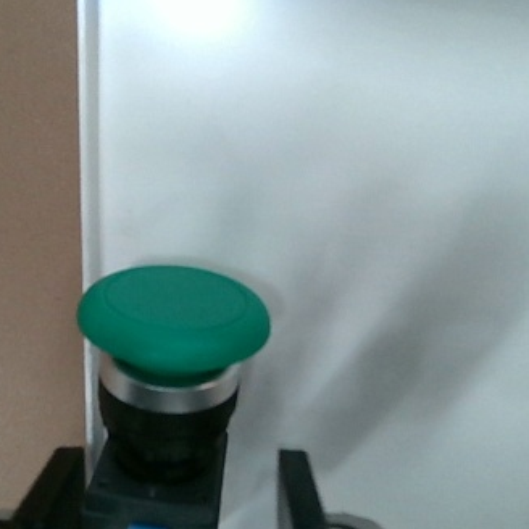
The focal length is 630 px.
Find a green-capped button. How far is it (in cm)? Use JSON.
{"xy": [176, 323], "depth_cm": 14.9}
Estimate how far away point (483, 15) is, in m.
0.182
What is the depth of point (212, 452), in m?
0.162
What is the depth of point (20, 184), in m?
0.230
